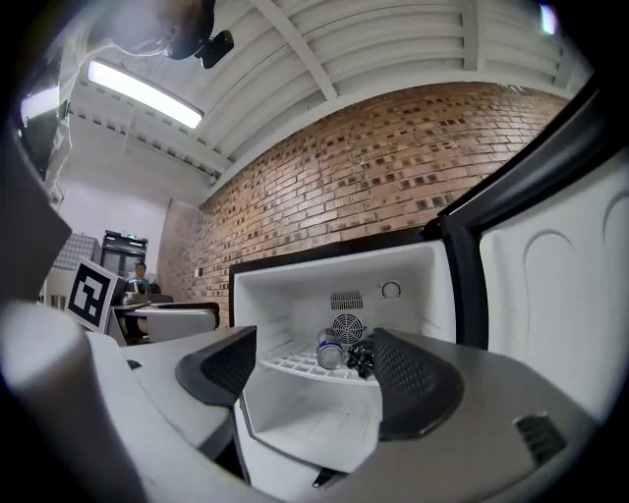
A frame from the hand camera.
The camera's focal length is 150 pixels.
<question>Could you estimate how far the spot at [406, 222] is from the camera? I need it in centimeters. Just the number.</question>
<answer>59.9</answer>
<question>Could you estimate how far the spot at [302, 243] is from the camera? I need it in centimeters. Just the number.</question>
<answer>85.1</answer>
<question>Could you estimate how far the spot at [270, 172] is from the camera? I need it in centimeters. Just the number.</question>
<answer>115.0</answer>
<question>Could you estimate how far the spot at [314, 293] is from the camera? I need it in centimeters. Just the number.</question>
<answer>44.0</answer>
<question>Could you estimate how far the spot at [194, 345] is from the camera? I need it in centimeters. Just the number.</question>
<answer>4.8</answer>
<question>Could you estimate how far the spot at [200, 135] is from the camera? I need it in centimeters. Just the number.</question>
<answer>125.5</answer>
